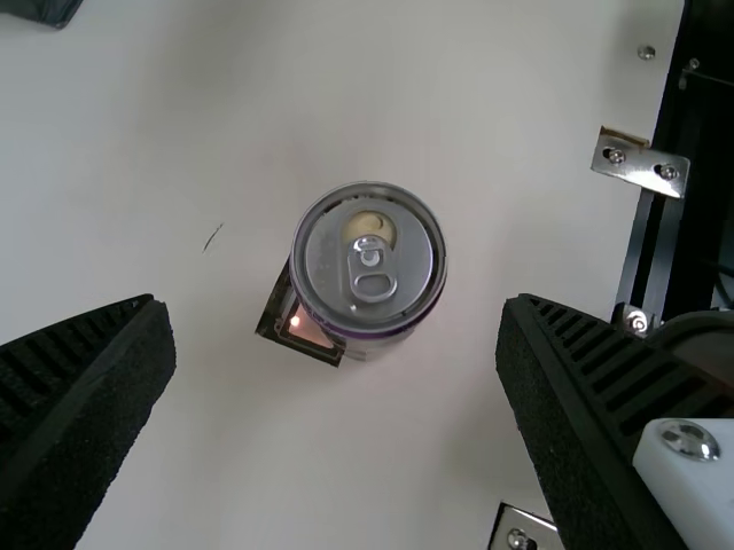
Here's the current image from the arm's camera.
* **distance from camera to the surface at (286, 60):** 35 cm
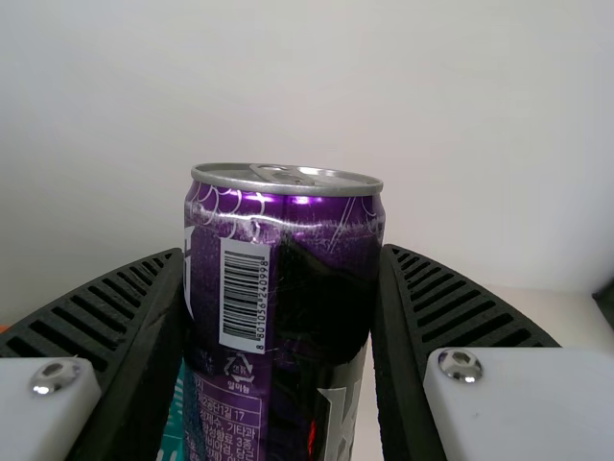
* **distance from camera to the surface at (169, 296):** 10 cm
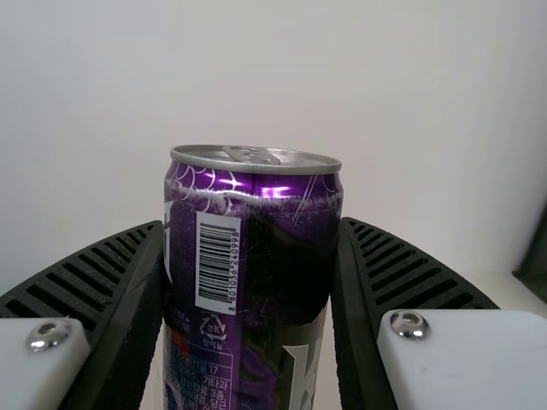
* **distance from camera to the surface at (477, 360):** 6 cm
